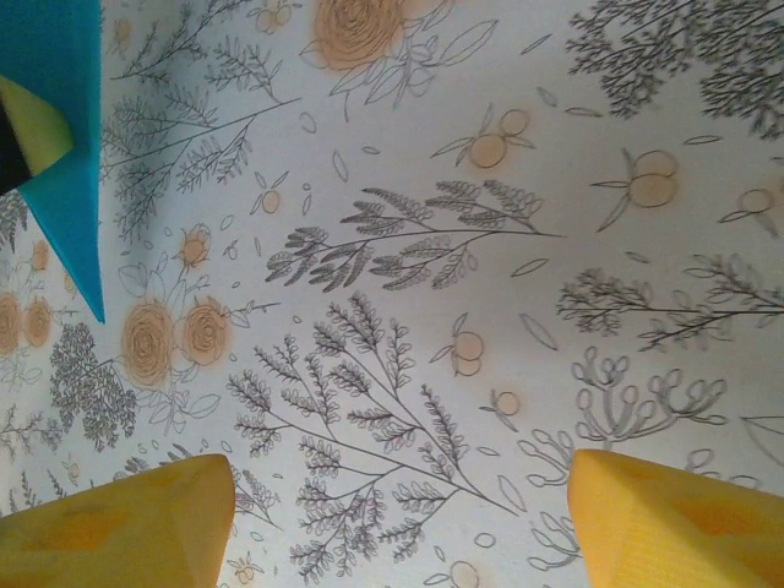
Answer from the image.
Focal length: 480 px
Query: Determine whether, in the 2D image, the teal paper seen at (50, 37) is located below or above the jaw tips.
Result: above
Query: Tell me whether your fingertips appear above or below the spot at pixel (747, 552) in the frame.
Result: above
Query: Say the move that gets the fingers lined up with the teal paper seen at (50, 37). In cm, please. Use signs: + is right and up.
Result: (-13.9, 8.5)
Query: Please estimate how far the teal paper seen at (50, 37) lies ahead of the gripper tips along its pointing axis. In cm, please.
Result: 14.8
